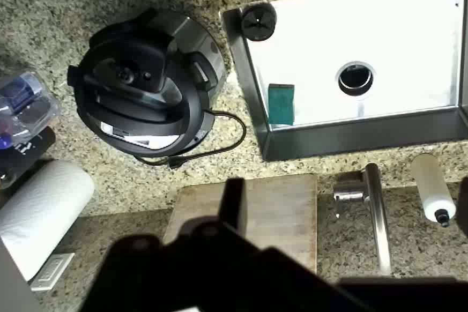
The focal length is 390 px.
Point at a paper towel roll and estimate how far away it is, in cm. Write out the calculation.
Position in the image: (36, 216)
Endpoints: (14, 194), (65, 232)
Apparent size = √((65 - 14)² + (232 - 194)²) = 64 px
Physical size ≈ 14.6 cm
Depth = focal length × physical size / apparent size = 390 × 14.6 / 64 = 89.0 cm
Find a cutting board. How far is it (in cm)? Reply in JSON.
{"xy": [280, 196], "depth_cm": 100.9}
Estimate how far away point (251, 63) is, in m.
1.011
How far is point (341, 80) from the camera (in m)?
1.024
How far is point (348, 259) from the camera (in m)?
0.859
